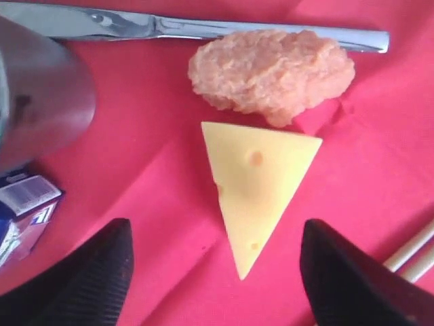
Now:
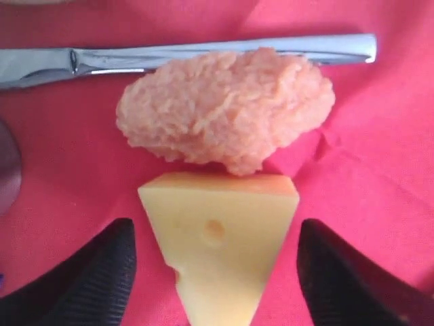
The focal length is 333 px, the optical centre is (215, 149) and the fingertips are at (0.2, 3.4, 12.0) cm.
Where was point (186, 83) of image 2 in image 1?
[246, 48]
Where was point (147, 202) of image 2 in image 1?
[208, 132]
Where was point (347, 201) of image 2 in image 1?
[353, 157]
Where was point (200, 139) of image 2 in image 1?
[251, 91]
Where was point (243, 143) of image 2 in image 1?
[283, 98]
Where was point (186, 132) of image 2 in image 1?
[242, 84]
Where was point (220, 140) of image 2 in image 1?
[267, 94]
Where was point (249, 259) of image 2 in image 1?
[277, 184]
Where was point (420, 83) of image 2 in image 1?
[419, 73]
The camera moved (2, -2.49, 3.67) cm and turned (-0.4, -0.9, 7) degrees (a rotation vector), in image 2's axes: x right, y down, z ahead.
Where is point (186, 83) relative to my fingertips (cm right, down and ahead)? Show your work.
Match in image 1: (246, 48)
Lens distortion: small
Corrected for the turn = (246, 48) rotated by (0.4, 0.9, -7) degrees = (239, 42)
Shift in x = 239 - 186 = 53 px
Pixels from centre = 239 - 215 = 24 px
Depth = (focal length × move right - pixels from centre × move ahead) / shift = (333 × 2 - 24 × 3.67) / 53 = (666 - 88.08) / 53 = 577.92 / 53 = 10.9 cm
Right of the camera = (x - centre x) × depth / focal length = (186 - 215) × 10.9 / 333 = -0.9 cm
Down from the camera = (y - centre y) × depth / focal length = (83 - 149) × 10.9 / 333 = -2.2 cm
From the fingertips = (right, down, depth) - fingertips = (-0.9, -2.2, 10.9) - (0.2, 3.4, 12.0) = (-1.1, -5.6, -1.1) cm
Between the fingers? no
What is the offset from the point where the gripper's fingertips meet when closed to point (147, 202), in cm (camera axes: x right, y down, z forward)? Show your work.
Match in image 1: (208, 132)
Lens distortion: small
Corrected for the turn = (208, 132) rotated by (0.4, 0.9, -7) degrees = (211, 130)
Shift in y = 130 - 202 = -72 px
Pixels from centre = 130 - 149 = -19 px
Depth = (focal length × move down - pixels from centre × move ahead) / shift = (333 × (-2.49) - (-19) × 3.67) / (-72) = (-829.17 - (-69.73)) / (-72) = -759.44 / (-72) = 10.5 cm
Right of the camera = (x - centre x) × depth / focal length = (147 - 215) × 10.5 / 333 = -2.1 cm
Down from the camera = (y - centre y) × depth / focal length = (202 - 149) × 10.5 / 333 = 1.7 cm
From the fingertips = (right, down, depth) - fingertips = (-2.1, 1.7, 10.5) - (0.2, 3.4, 12.0) = (-2.3, -1.7, -1.5) cm
Between the fingers? no
